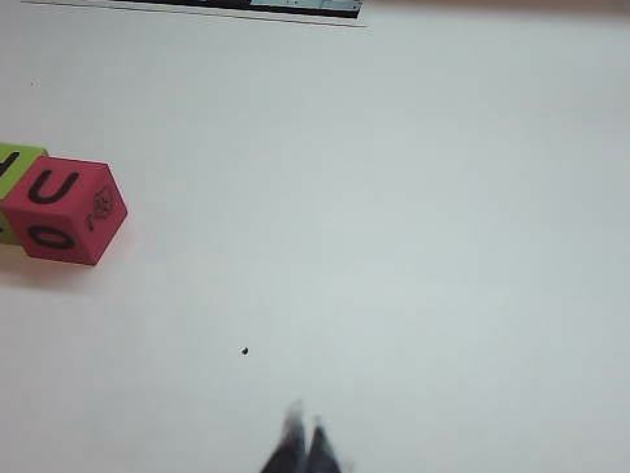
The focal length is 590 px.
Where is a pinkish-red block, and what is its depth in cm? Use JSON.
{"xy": [65, 211], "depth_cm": 37.6}
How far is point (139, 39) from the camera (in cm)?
61.3
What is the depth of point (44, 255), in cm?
40.9
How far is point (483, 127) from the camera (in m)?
0.512
